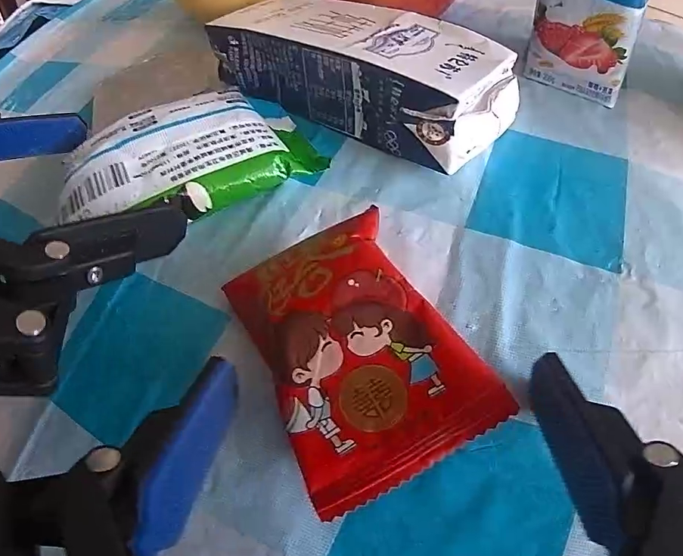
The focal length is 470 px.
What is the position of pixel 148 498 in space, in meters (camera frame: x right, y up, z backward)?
(-0.033, -0.038, -0.068)

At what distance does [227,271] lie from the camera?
0.495ft

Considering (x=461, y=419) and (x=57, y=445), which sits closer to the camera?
(x=461, y=419)

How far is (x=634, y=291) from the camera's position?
0.127 m

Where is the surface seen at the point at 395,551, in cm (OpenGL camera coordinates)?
(1.2, -6.7, -10.0)

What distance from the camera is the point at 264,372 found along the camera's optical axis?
0.130m

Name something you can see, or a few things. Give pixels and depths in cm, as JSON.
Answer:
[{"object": "red snack packet", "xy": [363, 347], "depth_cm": 11.5}, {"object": "wipes packet", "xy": [174, 165], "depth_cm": 15.6}]

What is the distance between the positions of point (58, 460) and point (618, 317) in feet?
0.590

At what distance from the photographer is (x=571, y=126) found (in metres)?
0.169

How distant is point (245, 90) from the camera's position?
0.659 feet

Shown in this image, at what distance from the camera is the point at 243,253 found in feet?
0.505

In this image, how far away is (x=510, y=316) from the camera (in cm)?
12.9

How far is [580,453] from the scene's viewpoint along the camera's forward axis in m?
0.080

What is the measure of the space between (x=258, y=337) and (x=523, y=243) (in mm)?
88

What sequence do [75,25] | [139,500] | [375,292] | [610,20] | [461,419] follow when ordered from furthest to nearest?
[75,25], [610,20], [375,292], [461,419], [139,500]

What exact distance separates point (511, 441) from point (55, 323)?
0.114 metres

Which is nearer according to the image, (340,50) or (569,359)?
(569,359)

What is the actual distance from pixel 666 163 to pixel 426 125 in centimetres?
10.4
